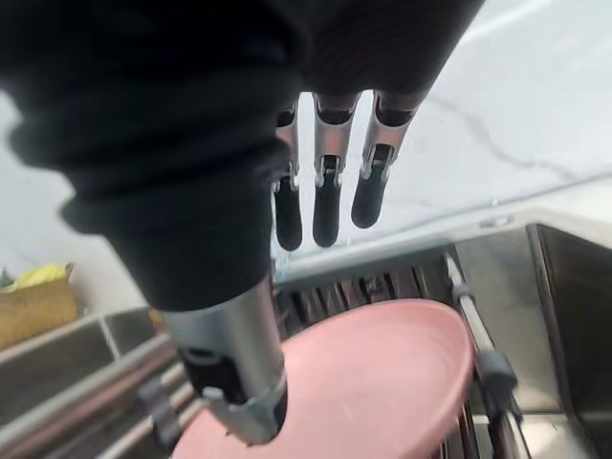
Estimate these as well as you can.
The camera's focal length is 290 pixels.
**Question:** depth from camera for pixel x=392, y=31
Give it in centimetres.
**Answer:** 6.2 cm

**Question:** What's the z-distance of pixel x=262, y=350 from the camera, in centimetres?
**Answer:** 7.6 cm

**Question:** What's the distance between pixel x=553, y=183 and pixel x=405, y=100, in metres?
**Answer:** 0.401 m

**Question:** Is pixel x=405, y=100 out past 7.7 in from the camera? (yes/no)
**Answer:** no

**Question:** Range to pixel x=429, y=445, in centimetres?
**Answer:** 11.1 cm

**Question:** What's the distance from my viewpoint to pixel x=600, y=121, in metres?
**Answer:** 0.335 m

